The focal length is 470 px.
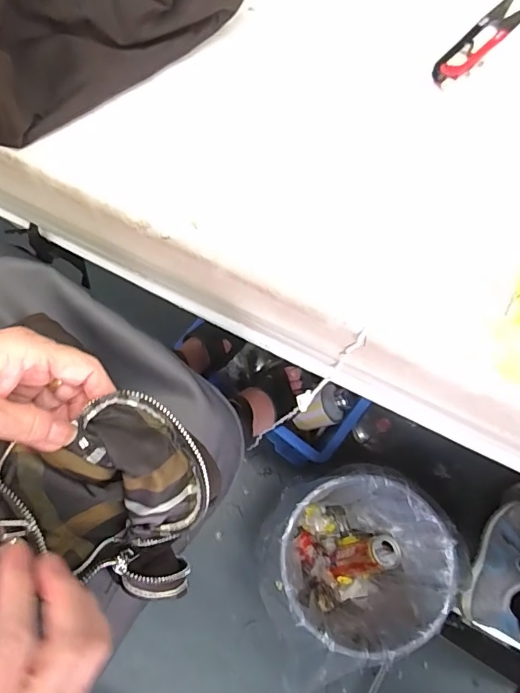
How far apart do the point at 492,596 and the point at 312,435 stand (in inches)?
14.95

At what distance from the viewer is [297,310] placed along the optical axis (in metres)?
0.315

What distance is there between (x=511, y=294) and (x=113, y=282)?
601 millimetres

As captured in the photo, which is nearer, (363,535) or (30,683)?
(30,683)

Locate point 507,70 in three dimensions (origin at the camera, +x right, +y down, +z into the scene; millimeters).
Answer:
(164, -185, 389)

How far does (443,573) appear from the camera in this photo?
67.8cm

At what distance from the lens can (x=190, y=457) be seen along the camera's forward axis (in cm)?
25.3

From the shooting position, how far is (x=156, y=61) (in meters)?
0.339

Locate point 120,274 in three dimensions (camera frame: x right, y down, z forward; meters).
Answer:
(-0.131, -0.059, 0.413)

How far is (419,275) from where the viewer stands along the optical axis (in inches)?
13.32

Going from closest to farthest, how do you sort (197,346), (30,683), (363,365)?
(30,683) → (363,365) → (197,346)

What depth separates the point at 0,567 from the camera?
17.6 centimetres

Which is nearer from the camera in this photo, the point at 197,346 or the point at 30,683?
the point at 30,683

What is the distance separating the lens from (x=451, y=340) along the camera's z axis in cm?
31.8

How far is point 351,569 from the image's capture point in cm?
78.6

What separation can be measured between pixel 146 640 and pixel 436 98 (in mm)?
915

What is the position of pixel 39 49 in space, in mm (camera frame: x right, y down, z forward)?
(-152, -192, 317)

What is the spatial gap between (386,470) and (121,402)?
592 millimetres

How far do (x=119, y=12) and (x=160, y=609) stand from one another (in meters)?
0.898

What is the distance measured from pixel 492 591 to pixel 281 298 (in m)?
0.735

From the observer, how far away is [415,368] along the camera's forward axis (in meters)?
0.323

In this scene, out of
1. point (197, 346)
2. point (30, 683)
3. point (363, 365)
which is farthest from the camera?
point (197, 346)

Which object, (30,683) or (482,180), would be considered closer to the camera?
(30,683)
